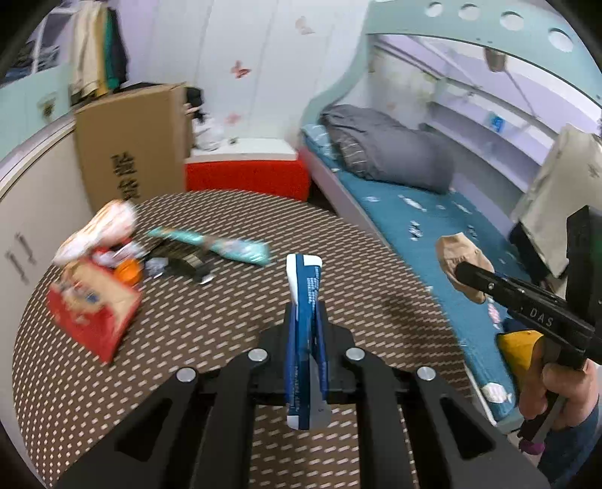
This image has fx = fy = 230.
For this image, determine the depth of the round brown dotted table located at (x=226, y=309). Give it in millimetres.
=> About 214 mm from the camera.
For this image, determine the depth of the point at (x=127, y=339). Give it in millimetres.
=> About 160 mm from the camera.
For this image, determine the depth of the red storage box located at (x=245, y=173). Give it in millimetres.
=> About 1276 mm from the camera.
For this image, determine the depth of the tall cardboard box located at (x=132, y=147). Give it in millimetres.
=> About 630 mm from the camera.
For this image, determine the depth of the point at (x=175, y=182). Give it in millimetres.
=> About 842 mm from the camera.
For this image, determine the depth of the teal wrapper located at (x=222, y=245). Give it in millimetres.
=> About 252 mm from the camera.
